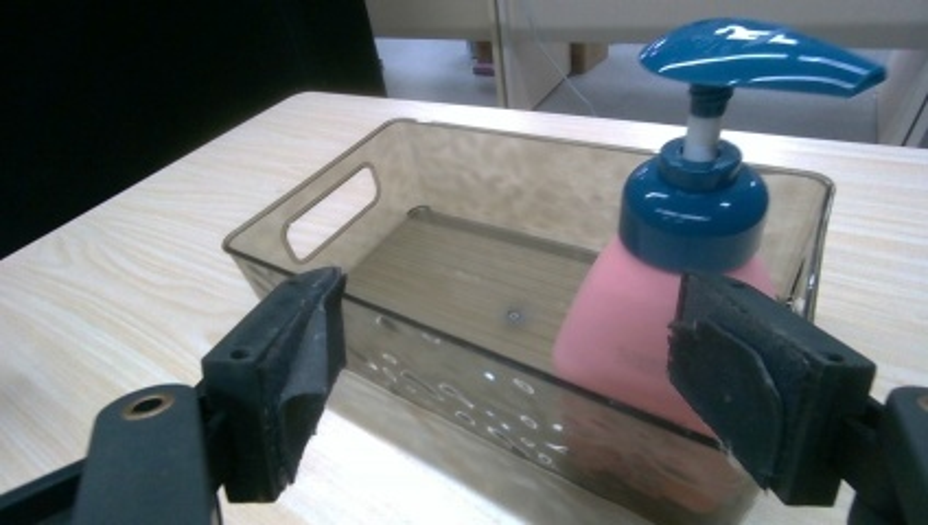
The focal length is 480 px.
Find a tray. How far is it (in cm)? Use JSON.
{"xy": [462, 215], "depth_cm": 36.2}
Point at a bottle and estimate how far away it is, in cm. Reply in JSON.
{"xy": [694, 193], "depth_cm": 12.1}
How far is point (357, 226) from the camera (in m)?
0.33
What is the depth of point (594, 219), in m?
0.30
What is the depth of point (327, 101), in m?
0.60
